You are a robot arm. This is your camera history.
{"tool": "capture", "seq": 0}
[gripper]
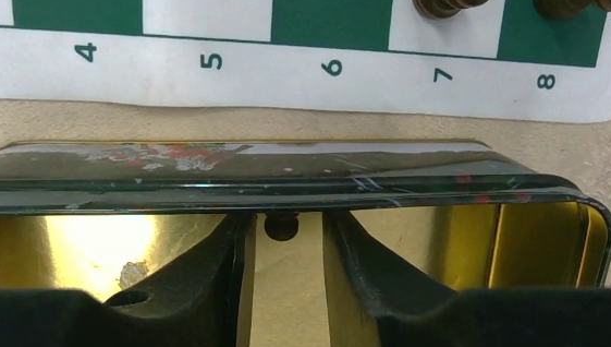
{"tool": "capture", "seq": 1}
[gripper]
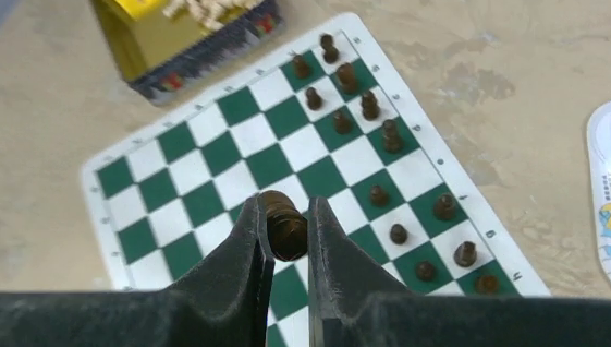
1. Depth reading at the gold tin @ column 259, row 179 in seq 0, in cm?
10.9cm
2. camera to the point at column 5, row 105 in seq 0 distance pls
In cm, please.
13.6cm
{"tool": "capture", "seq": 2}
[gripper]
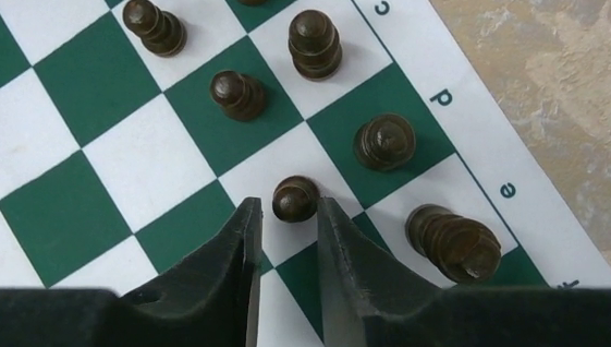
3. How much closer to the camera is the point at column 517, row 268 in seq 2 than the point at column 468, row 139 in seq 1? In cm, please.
26.0cm
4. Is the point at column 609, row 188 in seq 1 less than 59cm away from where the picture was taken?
yep
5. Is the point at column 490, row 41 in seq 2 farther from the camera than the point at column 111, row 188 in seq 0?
yep
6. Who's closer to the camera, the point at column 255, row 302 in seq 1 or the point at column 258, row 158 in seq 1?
the point at column 255, row 302 in seq 1
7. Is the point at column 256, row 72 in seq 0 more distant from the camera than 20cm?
nope
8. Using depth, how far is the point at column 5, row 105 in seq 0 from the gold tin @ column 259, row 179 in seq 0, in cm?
8.5cm
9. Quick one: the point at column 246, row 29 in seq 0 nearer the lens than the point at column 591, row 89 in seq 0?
yep
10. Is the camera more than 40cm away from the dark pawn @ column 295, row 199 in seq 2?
nope
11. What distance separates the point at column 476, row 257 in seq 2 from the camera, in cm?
11.2cm
